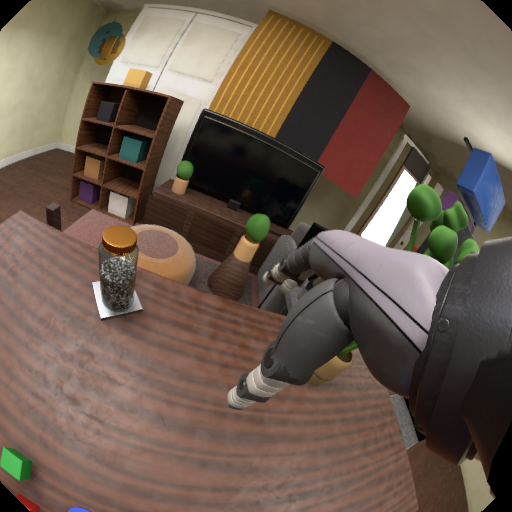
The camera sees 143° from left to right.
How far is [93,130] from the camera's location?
4.737ft

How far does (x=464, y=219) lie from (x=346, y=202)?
3570 mm

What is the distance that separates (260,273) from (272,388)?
2010 mm

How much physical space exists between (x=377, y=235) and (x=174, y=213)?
270.9 cm

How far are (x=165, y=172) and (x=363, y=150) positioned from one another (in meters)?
2.50

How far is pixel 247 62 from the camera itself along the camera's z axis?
58.28 inches

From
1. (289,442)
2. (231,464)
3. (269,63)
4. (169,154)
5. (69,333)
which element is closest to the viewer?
(231,464)

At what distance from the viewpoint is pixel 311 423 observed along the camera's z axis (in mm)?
445

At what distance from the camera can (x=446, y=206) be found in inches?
49.37

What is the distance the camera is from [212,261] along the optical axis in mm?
2069

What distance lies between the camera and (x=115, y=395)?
0.30 m

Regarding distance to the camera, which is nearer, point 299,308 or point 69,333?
point 299,308

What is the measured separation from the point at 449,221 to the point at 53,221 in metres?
1.46

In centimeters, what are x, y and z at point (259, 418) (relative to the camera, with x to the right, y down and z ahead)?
(0.9, 41.9, 41.5)

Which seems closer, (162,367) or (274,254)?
(162,367)

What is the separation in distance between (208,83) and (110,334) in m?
2.56

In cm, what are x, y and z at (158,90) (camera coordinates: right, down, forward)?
(-116.1, -197.0, 168.9)

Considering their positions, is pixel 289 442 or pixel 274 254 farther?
pixel 274 254

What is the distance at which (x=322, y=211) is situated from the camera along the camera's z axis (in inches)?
143.26

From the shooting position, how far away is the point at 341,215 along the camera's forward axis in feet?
12.11

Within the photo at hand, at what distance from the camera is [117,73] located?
1437mm

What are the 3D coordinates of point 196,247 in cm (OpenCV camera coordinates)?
(-59.9, -8.6, 201.0)

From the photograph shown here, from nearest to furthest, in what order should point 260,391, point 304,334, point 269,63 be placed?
point 304,334
point 260,391
point 269,63
